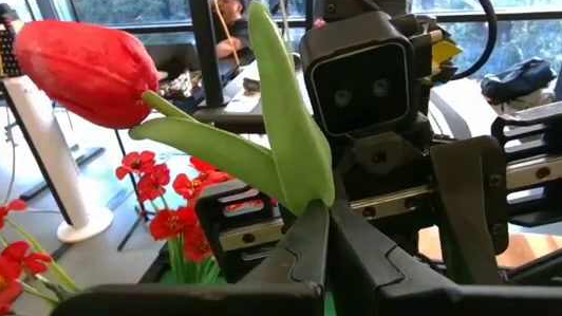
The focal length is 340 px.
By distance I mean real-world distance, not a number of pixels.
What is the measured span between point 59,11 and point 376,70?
13.302 feet

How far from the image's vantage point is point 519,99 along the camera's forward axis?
8.421 feet

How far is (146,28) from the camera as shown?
326.0cm

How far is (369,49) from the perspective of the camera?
146mm

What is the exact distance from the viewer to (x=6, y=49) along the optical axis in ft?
5.733

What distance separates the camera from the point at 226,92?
95.8 centimetres

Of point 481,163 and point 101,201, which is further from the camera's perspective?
point 101,201

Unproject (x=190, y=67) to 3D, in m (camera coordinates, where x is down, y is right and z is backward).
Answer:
(-0.531, -0.525, -2.017)

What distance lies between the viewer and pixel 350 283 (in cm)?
7.9

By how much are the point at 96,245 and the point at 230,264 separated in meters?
2.090

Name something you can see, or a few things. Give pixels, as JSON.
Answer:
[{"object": "bloom", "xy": [90, 68]}]

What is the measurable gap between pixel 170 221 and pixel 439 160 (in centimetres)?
22.9

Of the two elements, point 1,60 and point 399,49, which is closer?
point 399,49

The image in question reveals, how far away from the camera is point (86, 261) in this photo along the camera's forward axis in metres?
1.844

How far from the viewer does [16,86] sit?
1.608 meters

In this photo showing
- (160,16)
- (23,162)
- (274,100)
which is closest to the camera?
(274,100)

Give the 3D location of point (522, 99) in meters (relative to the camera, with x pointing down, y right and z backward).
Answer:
(-0.455, 1.890, -2.559)

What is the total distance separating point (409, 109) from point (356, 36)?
0.143ft
